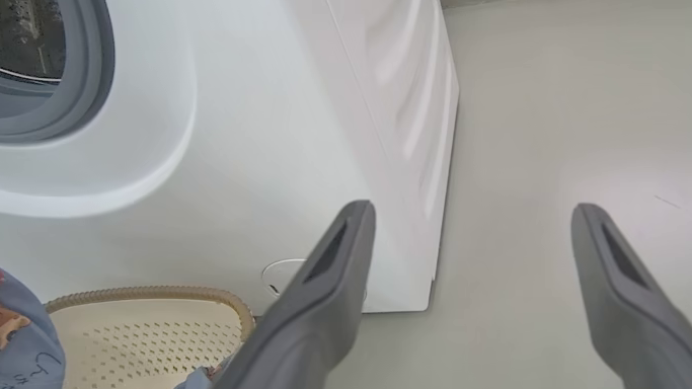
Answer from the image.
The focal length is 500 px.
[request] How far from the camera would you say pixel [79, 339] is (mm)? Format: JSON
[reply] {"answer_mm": 594}
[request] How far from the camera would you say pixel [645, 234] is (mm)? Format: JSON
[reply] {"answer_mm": 515}
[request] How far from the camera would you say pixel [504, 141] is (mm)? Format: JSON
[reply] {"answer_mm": 705}
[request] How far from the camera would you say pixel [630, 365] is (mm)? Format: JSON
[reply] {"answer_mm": 71}
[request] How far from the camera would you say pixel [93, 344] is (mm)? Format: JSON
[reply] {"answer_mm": 600}
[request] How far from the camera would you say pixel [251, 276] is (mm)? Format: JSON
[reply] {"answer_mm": 545}
